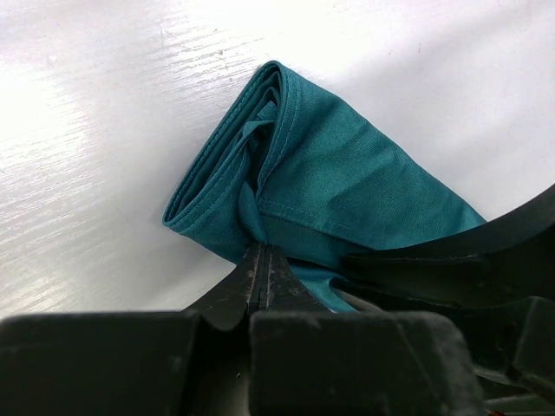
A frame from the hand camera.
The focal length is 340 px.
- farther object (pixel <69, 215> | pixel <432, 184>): pixel <432, 184>
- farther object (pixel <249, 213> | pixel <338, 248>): pixel <338, 248>
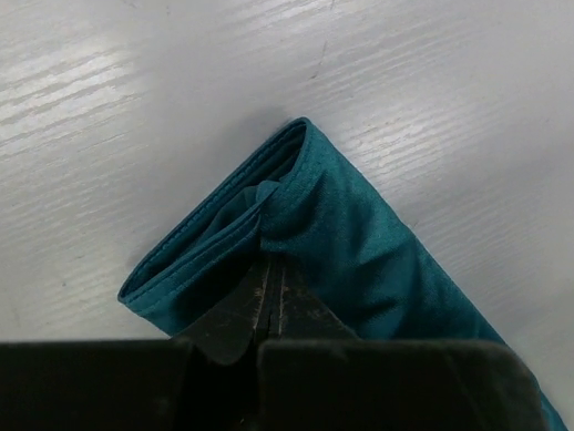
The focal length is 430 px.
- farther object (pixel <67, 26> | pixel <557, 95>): pixel <557, 95>
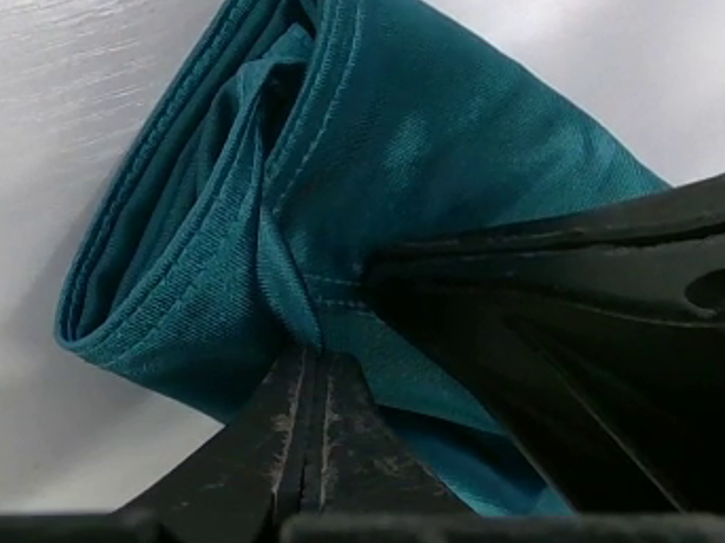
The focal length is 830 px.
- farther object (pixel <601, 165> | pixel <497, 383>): pixel <601, 165>
